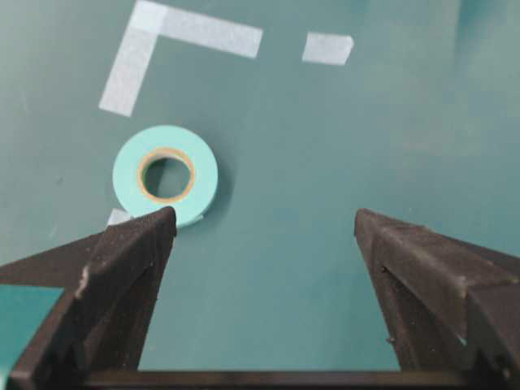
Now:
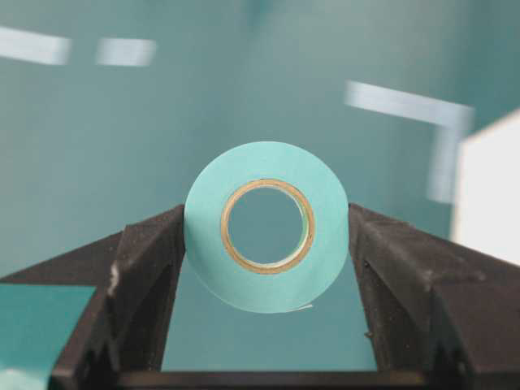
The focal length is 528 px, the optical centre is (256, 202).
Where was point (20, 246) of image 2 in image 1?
[202, 254]
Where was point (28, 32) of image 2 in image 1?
[231, 20]
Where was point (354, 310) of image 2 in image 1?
out of view
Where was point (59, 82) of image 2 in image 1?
[259, 76]
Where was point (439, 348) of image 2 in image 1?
on the gripper
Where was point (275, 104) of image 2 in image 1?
[499, 120]
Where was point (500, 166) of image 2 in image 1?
out of view
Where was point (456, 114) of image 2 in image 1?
out of view
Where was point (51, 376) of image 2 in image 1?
on the gripper
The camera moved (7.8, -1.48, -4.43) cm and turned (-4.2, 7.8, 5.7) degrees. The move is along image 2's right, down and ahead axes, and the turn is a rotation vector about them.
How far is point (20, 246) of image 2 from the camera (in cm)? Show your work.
In image 1: (202, 254)
Lens distortion: small
Without the rotation = (202, 254) rotated by (4.2, -7.8, -5.7) degrees = (132, 225)
Parallax in x = 132 - 20 = 112 px
Pixels from centre = 132 - 256 = -124 px
Depth = (focal length * move right - pixels from centre * move ahead) / parallax = (528 * 7.8 - (-124) * (-4.43)) / 112 = (4118.4 - 549.32) / 112 = 3569.08 / 112 = 31.9 cm
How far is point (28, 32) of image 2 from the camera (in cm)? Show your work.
In image 1: (231, 20)
Lens distortion: small
Without the rotation = (231, 20) rotated by (4.2, -7.8, -5.7) degrees = (135, -21)
Parallax in x = 135 - 28 = 107 px
Pixels from centre = 135 - 256 = -121 px
Depth = (focal length * move right - pixels from centre * move ahead) / parallax = (528 * 7.8 - (-121) * (-4.43)) / 107 = (4118.4 - 536.03) / 107 = 3582.37 / 107 = 33.5 cm
